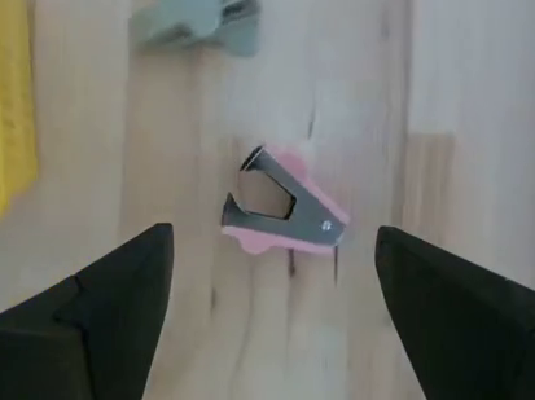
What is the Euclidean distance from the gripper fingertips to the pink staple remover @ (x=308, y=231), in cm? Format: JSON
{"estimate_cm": 7.5}
